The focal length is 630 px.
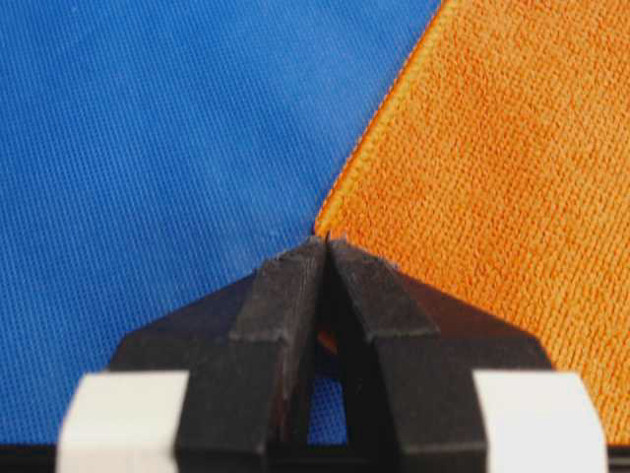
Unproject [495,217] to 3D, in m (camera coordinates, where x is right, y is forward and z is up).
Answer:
(0.051, 0.165, 0.004)

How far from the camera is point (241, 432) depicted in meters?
0.064

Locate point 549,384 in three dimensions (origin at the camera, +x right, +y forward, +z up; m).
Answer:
(0.027, 0.069, -0.017)

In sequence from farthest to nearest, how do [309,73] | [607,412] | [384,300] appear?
[309,73]
[607,412]
[384,300]

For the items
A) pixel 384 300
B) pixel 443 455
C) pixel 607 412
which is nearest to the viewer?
pixel 443 455

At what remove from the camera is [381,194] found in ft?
0.563

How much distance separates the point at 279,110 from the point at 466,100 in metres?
0.052

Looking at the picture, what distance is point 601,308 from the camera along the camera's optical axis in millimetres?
158

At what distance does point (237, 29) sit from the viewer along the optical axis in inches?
7.33

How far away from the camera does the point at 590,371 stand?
15.4 cm

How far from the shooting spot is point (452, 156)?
6.68 inches

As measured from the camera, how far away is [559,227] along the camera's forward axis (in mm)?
164

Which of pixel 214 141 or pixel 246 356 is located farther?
pixel 214 141

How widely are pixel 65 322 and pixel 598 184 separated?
0.474 feet

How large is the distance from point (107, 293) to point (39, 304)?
1.7 centimetres

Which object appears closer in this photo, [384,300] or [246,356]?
[246,356]

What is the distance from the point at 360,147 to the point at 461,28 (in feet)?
0.162

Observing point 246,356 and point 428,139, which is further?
point 428,139

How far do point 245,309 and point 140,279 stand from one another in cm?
7.8

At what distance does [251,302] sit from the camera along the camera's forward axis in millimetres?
97

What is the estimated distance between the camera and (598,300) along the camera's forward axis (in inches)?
6.26

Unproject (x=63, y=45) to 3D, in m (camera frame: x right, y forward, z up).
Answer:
(-0.071, 0.183, 0.055)

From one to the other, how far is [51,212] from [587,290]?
0.465 feet
